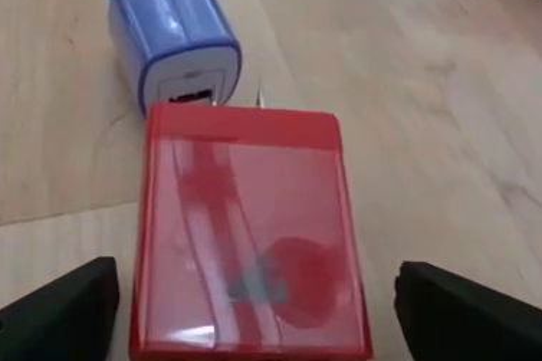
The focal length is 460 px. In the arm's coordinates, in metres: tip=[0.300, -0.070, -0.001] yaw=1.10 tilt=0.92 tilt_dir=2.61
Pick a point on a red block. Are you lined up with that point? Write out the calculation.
Red block: at (249, 301)
Spot straight below the gripper: (253, 276)
Error right in the image ~ -0.004 m
Error up in the image ~ -0.013 m
Image right, in the arm's axes = (cos(yaw), sin(yaw)) = (cos(1.10), sin(1.10)) = (0.454, 0.891)
Image up, in the arm's axes = (-sin(yaw), cos(yaw)) = (-0.891, 0.454)
Move = error right * image right + error up * image up = -0.004 * (0.454, 0.891) + (-0.013) * (-0.891, 0.454) = (0.010, -0.009) m
New position = tip + move = (0.300, -0.070) + (0.010, -0.009) = (0.310, -0.079) m
Length of the move = sqrt(0.010**2 + (-0.009)**2) = 0.013 m
Lined up (within 0.02 m)? 0.013 < 0.02, so yes
